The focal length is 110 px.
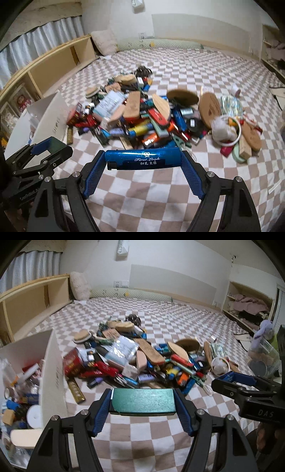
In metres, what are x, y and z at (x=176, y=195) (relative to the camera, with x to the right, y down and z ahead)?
(0.062, 0.136, 0.169)

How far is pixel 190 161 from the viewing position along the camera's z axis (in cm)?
8.7

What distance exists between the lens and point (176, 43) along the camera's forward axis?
82.9cm

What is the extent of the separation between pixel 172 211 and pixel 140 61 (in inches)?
31.78

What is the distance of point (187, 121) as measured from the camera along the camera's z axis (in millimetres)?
258

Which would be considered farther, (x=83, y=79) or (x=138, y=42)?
(x=138, y=42)

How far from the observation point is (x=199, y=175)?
0.068m

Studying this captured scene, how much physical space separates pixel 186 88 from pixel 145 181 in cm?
35.7

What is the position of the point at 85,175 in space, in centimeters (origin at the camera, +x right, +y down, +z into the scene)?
(-4.3, 3.9, 6.7)

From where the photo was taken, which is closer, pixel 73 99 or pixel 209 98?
pixel 209 98

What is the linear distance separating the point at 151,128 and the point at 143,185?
126 mm

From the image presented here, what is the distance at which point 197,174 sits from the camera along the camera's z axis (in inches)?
2.70

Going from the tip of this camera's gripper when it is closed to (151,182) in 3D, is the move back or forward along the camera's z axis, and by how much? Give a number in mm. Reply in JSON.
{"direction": "forward", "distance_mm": 66}

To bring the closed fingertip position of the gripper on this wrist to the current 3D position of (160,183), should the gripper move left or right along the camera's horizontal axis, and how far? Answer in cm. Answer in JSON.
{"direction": "right", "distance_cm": 3.2}

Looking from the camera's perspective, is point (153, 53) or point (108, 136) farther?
point (153, 53)

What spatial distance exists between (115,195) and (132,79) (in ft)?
1.317

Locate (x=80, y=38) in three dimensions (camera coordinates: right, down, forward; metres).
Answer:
(-0.560, -0.751, 0.631)

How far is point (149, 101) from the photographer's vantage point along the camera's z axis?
0.313m

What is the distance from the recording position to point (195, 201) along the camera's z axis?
15.1cm

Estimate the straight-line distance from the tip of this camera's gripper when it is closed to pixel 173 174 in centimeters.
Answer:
11.5

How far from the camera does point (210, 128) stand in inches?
9.48

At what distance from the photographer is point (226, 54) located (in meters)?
0.676

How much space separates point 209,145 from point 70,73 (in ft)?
3.636

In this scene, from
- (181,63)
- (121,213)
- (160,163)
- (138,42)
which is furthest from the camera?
(138,42)

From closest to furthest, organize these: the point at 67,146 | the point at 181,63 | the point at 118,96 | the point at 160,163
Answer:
the point at 160,163 → the point at 67,146 → the point at 118,96 → the point at 181,63

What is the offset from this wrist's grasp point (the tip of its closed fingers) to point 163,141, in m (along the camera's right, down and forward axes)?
(0.044, 0.005, 0.117)

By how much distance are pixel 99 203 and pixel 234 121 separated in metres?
0.364
